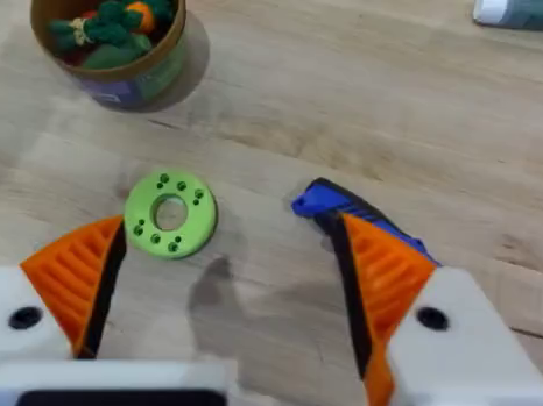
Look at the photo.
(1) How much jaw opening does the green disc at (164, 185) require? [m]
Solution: Approximately 0.090 m.
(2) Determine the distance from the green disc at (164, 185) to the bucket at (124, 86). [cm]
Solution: I get 10.1 cm.
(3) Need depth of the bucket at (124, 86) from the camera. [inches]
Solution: The bucket at (124, 86) sits about 15.6 in away.
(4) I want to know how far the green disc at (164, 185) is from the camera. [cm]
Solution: The camera is 42.3 cm from the green disc at (164, 185).
